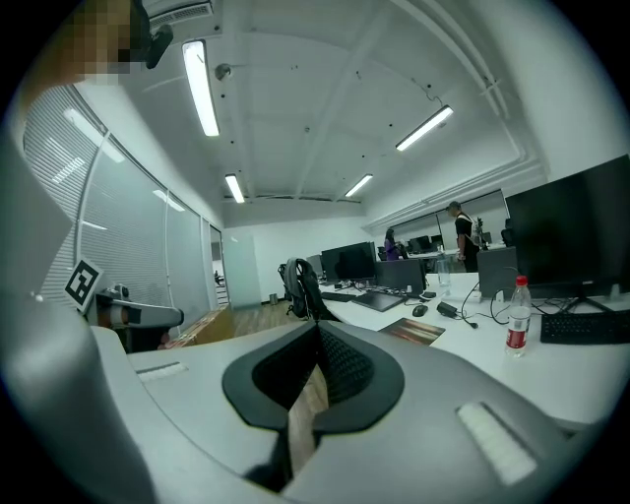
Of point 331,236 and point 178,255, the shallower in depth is point 178,255.
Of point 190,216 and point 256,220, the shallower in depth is point 190,216.
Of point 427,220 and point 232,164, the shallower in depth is point 232,164.
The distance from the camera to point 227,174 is 2.30 metres.
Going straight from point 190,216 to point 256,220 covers 2.32 metres.
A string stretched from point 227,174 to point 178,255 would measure 1.62 metres.
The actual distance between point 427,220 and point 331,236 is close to 3.06 metres.
